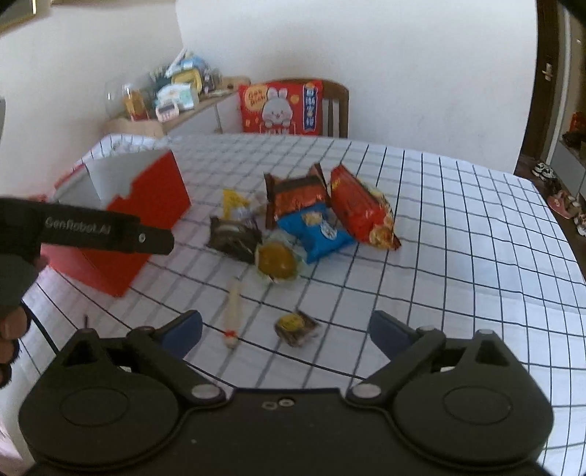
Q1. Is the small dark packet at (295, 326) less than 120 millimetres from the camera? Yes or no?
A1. no

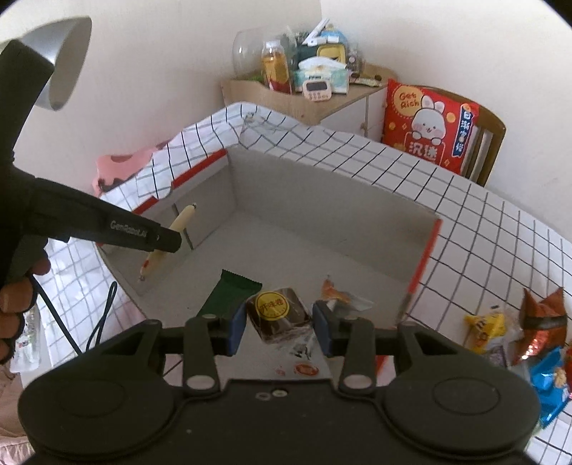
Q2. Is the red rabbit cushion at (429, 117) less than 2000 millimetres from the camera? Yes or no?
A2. yes

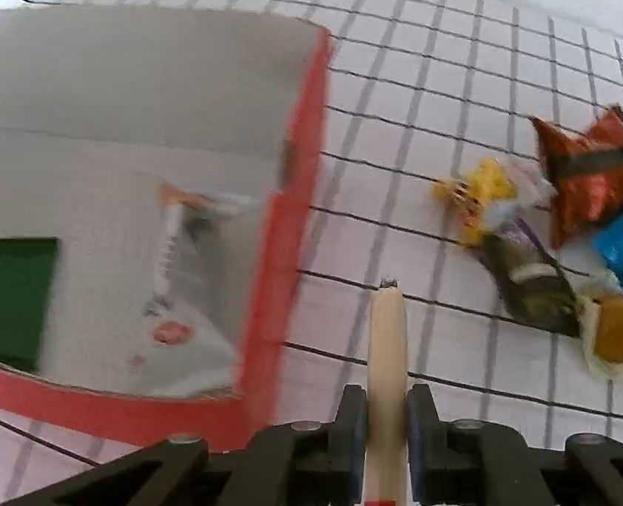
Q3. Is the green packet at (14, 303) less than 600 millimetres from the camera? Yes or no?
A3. yes

